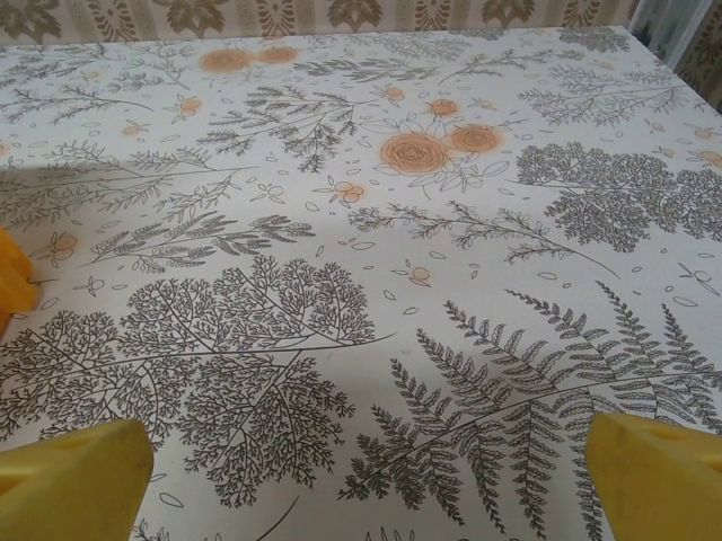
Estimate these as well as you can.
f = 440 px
- fingertip distance (the orange bin seen at [11, 282]): 7 inches.
